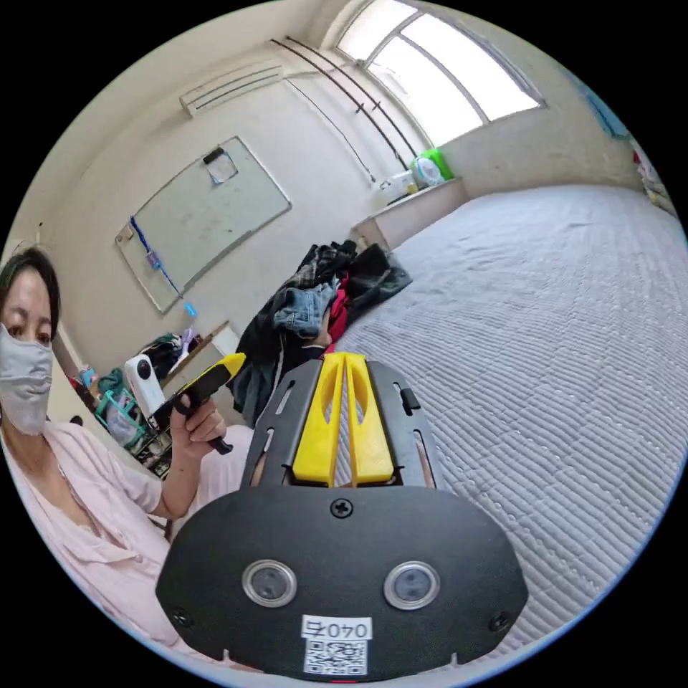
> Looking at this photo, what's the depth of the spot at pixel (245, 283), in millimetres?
It's roughly 1577 mm from the lens.
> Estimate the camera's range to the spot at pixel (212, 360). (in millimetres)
Estimated at 1116 mm.
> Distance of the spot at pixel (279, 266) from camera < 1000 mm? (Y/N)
N
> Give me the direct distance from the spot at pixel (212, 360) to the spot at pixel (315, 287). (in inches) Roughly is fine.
The distance is about 36 in.
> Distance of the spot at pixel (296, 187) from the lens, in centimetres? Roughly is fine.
Maybe 146 cm.
